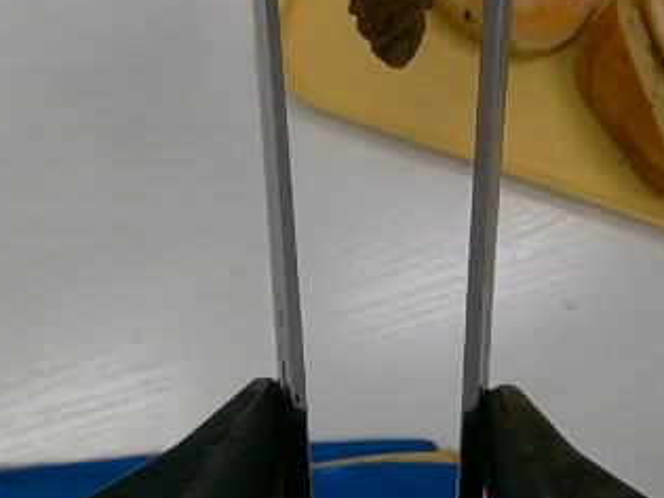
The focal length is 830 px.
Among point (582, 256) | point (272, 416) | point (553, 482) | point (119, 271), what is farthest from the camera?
point (582, 256)

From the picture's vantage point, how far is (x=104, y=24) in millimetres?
394

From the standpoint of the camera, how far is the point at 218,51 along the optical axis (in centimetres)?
39.8

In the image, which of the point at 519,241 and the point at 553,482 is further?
the point at 519,241

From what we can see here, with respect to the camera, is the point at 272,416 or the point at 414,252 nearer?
the point at 272,416

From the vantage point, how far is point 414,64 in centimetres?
40.6

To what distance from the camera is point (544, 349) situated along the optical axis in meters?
0.39

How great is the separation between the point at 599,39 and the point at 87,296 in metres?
0.26

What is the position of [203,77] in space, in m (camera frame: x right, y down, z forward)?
(-0.058, -0.079, 0.395)

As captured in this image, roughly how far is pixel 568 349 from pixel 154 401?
7.67 inches

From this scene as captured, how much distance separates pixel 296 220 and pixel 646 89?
172 millimetres

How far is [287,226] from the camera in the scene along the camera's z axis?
388 mm

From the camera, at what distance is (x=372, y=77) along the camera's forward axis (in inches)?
15.83

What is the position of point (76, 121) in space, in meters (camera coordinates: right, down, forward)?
(-0.113, -0.056, 0.385)

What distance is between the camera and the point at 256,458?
10.5cm

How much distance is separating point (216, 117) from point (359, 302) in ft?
0.35

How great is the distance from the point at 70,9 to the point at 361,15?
213 millimetres

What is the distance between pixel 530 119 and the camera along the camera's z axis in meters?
0.41

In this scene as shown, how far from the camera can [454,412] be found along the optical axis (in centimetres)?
38.1

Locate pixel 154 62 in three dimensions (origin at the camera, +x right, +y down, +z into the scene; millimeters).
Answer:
(-80, -85, 394)

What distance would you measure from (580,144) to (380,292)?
127mm

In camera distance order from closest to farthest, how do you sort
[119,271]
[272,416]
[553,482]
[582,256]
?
[553,482]
[272,416]
[119,271]
[582,256]

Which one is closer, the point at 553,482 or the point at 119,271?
the point at 553,482
